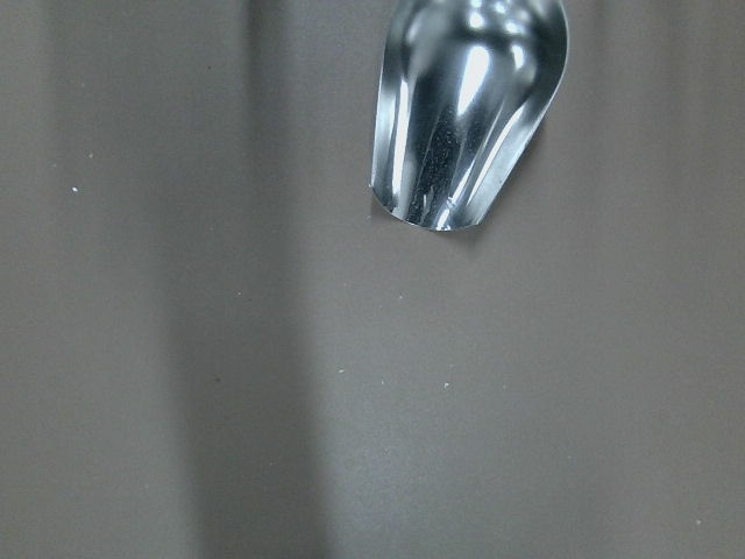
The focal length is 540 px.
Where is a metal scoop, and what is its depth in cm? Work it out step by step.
Location: (472, 72)
Edges: (378, 104), (542, 119)
Apparent span = √((542 - 378)² + (119 - 104)²) = 165 px
True span ≈ 9.1 cm
Depth = focal length · true span / apparent span = 540 · 9.1 / 165 = 29.8 cm
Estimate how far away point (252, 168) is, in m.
0.329
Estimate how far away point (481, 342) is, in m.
0.338
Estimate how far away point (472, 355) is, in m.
0.339
